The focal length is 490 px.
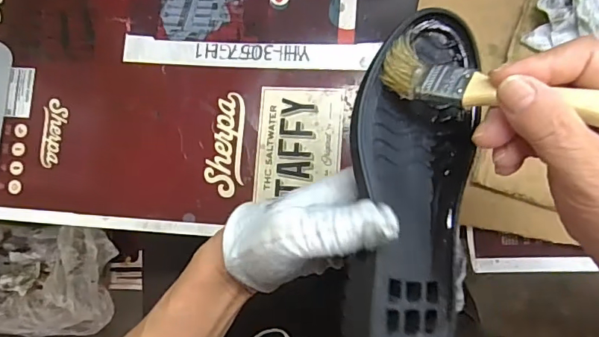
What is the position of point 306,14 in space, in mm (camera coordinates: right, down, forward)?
(7, -134, 427)

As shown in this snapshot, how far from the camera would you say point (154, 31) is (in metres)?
0.444

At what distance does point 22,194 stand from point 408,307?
0.365m

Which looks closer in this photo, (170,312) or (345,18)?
(170,312)

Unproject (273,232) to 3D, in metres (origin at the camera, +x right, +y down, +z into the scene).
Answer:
(-0.013, 0.032, 0.251)

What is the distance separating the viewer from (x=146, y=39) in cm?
44.4

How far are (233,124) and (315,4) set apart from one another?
0.415 feet

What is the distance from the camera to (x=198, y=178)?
0.424 meters

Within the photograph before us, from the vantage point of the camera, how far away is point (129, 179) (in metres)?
0.434

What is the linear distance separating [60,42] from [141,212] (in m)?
0.172

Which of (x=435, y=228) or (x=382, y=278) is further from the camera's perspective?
(x=435, y=228)

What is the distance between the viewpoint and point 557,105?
0.679 ft

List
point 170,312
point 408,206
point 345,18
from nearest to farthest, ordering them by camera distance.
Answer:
point 408,206, point 170,312, point 345,18

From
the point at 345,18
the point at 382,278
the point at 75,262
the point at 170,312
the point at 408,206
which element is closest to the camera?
the point at 382,278

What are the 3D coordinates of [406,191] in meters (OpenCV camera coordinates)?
(0.056, 0.012, 0.258)

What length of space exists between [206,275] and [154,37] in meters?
0.244

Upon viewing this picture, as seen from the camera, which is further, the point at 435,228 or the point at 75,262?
the point at 75,262

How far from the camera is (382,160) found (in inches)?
10.07

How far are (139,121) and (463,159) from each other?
28.6 cm

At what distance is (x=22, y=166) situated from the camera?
44.4 centimetres

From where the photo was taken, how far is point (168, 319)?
29.7 centimetres

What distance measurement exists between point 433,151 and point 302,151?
0.524ft

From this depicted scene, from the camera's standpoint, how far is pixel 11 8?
1.503 feet
